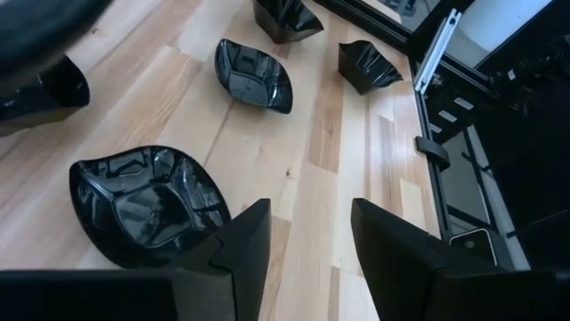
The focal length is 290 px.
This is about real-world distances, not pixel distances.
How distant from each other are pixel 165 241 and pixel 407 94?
0.449 m

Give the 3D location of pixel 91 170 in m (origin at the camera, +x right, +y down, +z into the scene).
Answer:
(-0.127, 0.005, 0.185)

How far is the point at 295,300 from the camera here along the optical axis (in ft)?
0.729

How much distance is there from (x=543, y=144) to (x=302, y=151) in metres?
2.362

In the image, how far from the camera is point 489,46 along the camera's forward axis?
314.3 cm

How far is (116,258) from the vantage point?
165mm

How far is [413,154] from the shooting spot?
1.308 ft

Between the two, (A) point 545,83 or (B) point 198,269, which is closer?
(B) point 198,269

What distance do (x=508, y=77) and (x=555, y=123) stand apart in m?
1.854

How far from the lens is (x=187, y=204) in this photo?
0.200 metres

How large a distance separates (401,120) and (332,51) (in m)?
0.153

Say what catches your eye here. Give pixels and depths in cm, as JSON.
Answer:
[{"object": "wavy-rimmed plate", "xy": [148, 205], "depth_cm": 18.8}]

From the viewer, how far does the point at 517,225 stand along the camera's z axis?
1892 mm

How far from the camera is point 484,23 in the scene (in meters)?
3.213

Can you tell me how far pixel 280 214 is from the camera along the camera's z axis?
25.8 cm

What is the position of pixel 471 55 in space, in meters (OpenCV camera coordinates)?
(2.090, -1.217, 3.229)

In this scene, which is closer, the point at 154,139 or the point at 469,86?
the point at 154,139

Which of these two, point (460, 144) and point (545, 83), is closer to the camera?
point (545, 83)
